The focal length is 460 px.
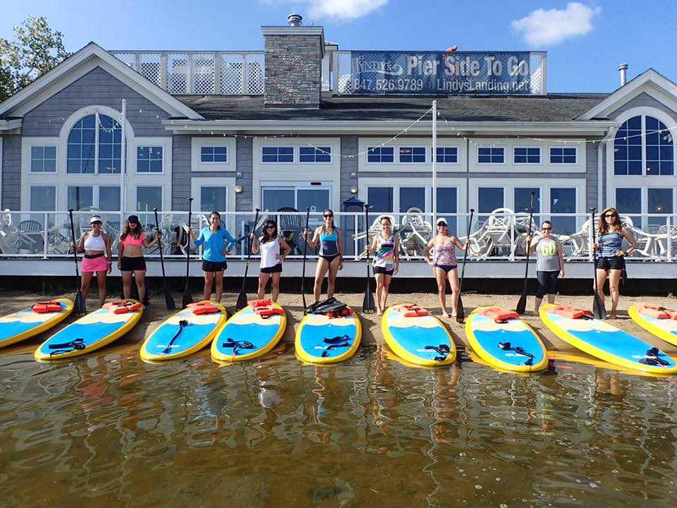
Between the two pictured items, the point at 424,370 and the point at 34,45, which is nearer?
the point at 424,370

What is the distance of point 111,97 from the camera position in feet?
41.2

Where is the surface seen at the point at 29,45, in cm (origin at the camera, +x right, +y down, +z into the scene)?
(-1633, -1103, 2441)

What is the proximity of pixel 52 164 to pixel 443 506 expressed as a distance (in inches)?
527

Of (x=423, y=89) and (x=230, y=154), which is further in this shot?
(x=423, y=89)

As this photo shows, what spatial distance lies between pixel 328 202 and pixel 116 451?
375 inches

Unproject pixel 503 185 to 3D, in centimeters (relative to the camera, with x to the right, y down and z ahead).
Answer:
(439, -180, 1223)

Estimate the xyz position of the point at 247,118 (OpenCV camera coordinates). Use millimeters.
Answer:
(-2389, -3560, 12156)

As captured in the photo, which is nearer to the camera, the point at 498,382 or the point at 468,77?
the point at 498,382

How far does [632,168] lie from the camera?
12.3 meters

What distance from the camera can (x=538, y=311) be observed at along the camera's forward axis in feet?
23.9

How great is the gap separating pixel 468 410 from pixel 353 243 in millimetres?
5611

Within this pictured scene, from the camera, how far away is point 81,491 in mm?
2713

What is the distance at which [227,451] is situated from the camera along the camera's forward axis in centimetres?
325

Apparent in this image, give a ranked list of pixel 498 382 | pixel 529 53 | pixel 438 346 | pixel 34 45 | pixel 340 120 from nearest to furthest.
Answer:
pixel 498 382 < pixel 438 346 < pixel 340 120 < pixel 529 53 < pixel 34 45

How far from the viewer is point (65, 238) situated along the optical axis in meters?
9.24

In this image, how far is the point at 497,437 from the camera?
3.51 m

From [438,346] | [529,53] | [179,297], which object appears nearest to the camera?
[438,346]

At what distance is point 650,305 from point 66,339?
8.47 metres

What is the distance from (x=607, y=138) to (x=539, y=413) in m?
10.7

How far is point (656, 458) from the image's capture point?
10.3ft

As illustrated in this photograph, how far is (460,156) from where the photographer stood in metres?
12.3

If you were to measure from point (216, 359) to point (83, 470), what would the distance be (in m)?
2.65
